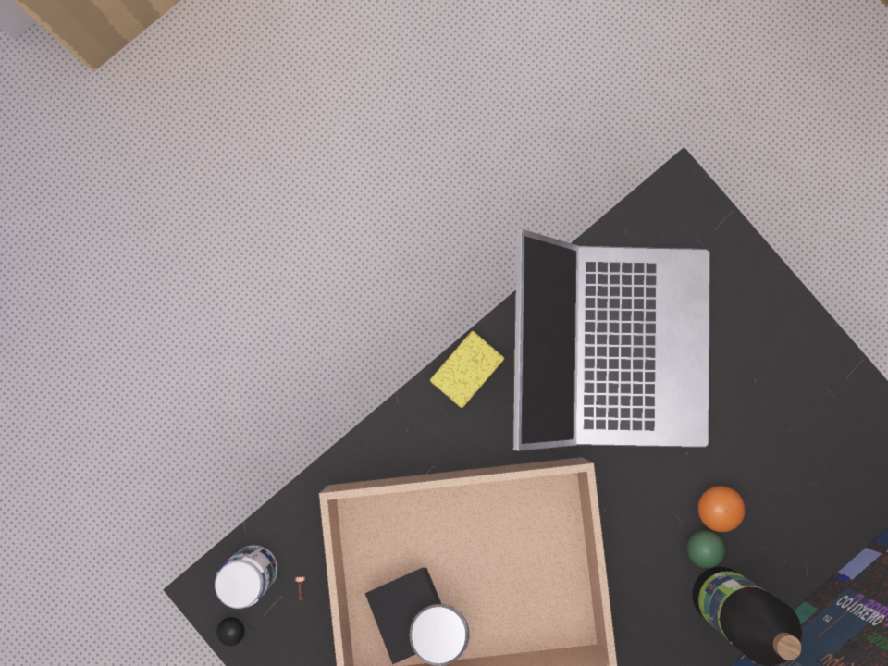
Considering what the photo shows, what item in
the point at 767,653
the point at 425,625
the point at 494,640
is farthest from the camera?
the point at 494,640

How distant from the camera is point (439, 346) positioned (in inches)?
87.99

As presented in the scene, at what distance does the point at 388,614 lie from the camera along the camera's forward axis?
1.489m

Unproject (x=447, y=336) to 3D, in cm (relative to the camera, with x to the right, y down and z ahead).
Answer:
(0.7, 0.7, 223.6)

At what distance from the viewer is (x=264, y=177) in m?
2.254

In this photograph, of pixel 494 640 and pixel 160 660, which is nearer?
pixel 494 640

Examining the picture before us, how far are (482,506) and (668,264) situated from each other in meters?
0.480

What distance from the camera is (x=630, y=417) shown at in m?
1.562

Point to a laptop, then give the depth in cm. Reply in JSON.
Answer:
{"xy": [610, 345], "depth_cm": 156.9}

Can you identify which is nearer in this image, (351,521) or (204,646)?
(351,521)

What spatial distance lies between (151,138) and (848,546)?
1.658 meters

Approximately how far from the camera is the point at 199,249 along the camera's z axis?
7.366ft

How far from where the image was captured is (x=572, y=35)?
227.1 cm

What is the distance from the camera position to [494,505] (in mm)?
1565

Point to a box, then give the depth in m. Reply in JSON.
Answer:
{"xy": [401, 610], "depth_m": 1.487}

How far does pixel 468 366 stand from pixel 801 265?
105.5cm

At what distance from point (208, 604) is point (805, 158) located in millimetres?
1596

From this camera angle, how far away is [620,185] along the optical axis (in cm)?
225.4

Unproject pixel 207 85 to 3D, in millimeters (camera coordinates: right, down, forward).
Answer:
(-534, -560, 2264)
